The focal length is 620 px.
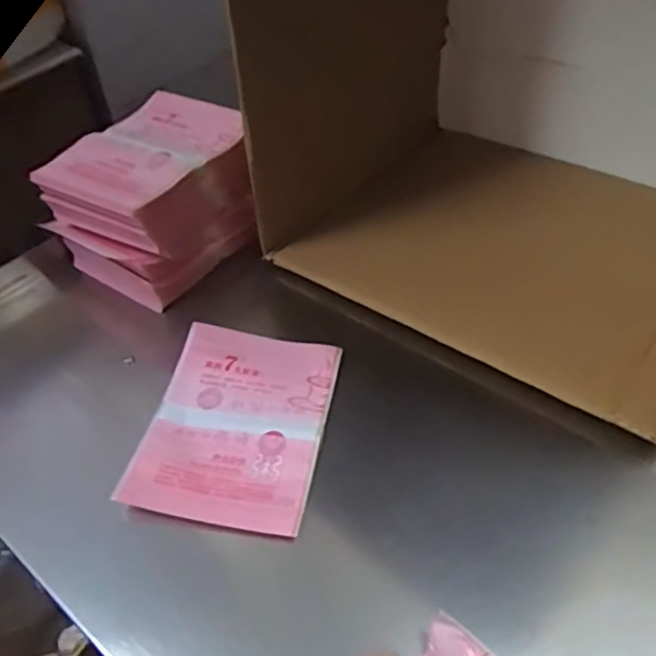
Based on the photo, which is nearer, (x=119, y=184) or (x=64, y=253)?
(x=119, y=184)

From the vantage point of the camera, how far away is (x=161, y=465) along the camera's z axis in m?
0.427

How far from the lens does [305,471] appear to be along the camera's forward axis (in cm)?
42.2

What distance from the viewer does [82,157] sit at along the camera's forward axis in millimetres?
538

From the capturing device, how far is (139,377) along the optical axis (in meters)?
0.515

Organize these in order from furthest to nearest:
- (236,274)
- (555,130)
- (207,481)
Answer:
(555,130) → (236,274) → (207,481)

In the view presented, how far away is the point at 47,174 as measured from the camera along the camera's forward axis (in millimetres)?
528

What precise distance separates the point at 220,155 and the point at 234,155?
13 mm

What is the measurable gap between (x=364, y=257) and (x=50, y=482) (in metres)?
0.350

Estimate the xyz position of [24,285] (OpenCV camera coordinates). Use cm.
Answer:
(-27.5, -3.8, 55.9)

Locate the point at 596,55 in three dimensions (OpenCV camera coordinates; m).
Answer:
(0.289, -0.293, 0.663)

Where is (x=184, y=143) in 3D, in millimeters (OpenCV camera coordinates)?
(-132, -170, 568)

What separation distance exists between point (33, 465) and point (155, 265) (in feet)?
0.720

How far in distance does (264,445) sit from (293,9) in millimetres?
304

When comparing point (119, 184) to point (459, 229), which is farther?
point (459, 229)

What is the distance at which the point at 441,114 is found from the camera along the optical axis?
736 mm

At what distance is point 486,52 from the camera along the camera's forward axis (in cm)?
68.3

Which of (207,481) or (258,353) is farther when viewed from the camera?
(258,353)

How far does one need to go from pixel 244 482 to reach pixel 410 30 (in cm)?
45.6

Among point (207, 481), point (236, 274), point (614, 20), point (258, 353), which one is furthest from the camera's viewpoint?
point (614, 20)

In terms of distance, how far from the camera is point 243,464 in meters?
0.430

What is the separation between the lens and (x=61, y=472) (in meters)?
0.559

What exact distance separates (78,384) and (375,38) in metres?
0.408
